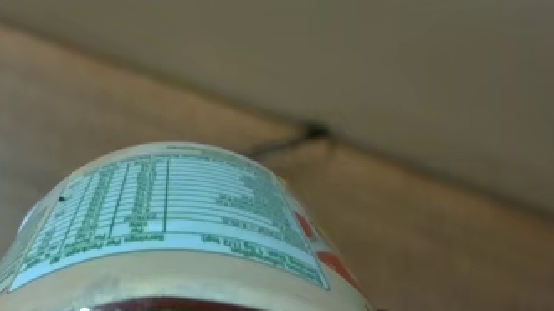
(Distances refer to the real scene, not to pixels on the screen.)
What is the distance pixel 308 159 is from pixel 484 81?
0.11m

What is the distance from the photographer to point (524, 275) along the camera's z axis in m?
0.34

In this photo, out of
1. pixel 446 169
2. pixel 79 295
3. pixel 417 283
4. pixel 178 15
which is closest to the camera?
pixel 79 295

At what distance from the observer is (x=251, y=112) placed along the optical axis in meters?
0.34

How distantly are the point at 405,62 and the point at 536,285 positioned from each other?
6.15 inches

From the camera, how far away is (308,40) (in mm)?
281

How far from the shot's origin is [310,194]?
329 mm

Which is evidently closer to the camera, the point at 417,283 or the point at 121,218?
the point at 121,218

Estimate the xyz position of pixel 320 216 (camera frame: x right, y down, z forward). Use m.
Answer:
(0.023, 0.035, 0.325)

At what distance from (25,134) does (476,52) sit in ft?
0.79

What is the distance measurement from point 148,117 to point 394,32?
0.490 feet

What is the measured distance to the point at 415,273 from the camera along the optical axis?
0.32 meters

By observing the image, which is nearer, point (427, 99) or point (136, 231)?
point (136, 231)

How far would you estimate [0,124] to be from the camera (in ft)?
0.98

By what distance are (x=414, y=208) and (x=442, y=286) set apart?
47mm

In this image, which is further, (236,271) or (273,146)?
(273,146)

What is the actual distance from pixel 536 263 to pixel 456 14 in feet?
0.57

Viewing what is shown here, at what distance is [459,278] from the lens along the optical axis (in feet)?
1.08

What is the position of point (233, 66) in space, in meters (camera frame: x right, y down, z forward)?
(-0.026, -0.052, 0.314)

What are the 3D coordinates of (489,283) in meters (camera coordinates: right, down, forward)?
(0.116, 0.071, 0.332)

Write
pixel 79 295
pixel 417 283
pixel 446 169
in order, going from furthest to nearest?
pixel 446 169, pixel 417 283, pixel 79 295

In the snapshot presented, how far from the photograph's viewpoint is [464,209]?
350 millimetres

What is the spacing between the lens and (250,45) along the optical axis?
294 millimetres
